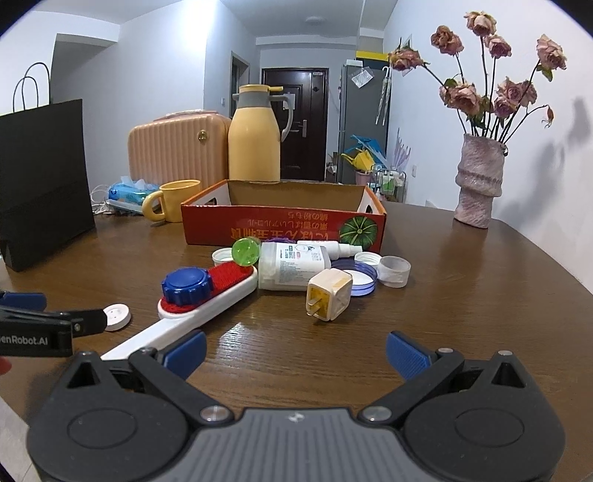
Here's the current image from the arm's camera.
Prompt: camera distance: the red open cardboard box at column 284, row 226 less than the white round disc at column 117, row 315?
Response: nope

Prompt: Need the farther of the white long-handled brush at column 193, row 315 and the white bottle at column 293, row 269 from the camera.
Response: The white bottle is the farther one.

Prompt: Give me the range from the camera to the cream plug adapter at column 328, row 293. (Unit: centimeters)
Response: It's roughly 26.6 cm from the lens.

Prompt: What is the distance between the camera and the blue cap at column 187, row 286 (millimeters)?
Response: I'd say 248 mm.

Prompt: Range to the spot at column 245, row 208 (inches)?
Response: I'd say 15.9 in.

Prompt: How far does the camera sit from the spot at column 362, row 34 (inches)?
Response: 103.9 in, roughly.

